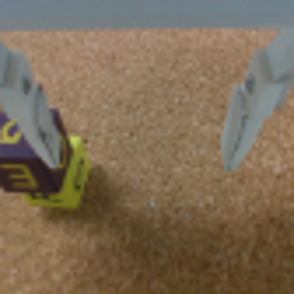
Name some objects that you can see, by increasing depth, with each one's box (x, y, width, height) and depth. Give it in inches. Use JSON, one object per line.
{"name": "purple letter block", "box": [0, 108, 74, 84], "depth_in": 7.6}
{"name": "yellow block", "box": [24, 136, 67, 74], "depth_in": 9.1}

